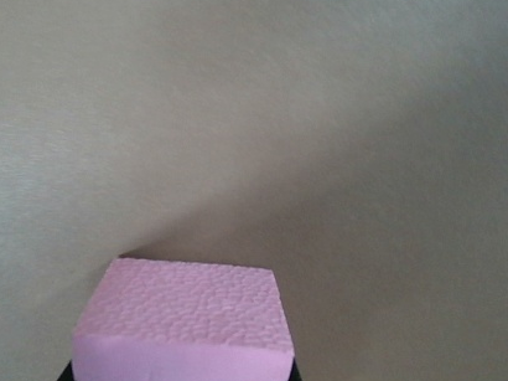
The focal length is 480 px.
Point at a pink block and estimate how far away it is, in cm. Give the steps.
Position in the image: (183, 348)
Edge pixels: (76, 377), (286, 377)
Size in pixels = 286 − 76 = 210 px
Physical size ≈ 5.7 cm
Depth = focal length × physical size ÷ size in pixels = 480 × 5.7 ÷ 210 = 13.0 cm
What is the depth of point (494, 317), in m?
0.185
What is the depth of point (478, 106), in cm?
16.7
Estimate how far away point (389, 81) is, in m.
0.165
